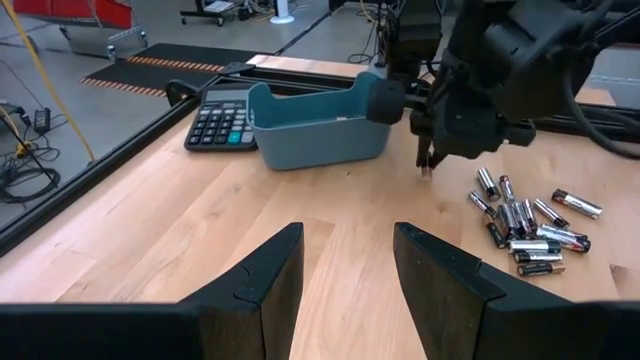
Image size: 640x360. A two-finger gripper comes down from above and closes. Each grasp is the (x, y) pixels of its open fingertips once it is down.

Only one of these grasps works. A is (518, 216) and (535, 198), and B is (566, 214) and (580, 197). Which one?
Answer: B

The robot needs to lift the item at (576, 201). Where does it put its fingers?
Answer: [[543, 194], [607, 219]]

